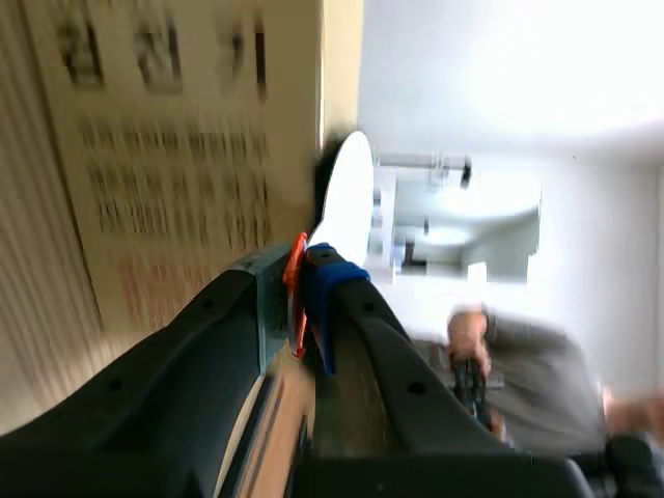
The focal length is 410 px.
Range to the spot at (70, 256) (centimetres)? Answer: 17.0 cm
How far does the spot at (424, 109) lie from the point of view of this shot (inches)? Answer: 82.2 in
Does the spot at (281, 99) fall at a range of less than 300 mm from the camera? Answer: yes
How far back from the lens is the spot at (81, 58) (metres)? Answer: 0.138 m
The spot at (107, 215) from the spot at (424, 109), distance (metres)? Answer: 2.117 m
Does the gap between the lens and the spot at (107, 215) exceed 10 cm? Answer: yes
